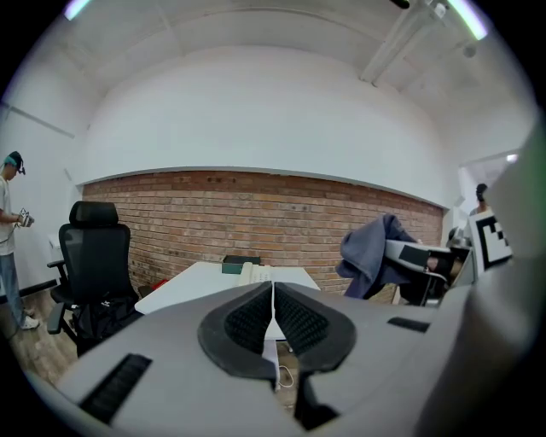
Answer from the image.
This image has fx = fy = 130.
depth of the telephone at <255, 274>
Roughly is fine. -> 67 centimeters.
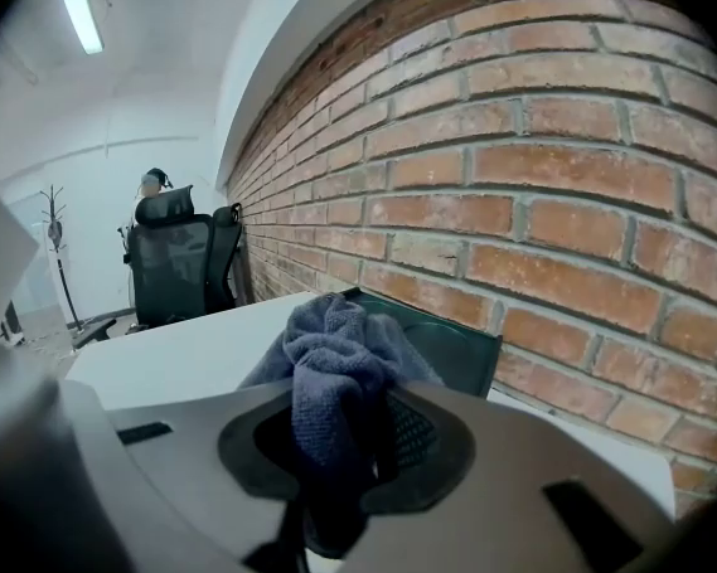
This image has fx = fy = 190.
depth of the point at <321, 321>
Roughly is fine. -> 10 centimeters.
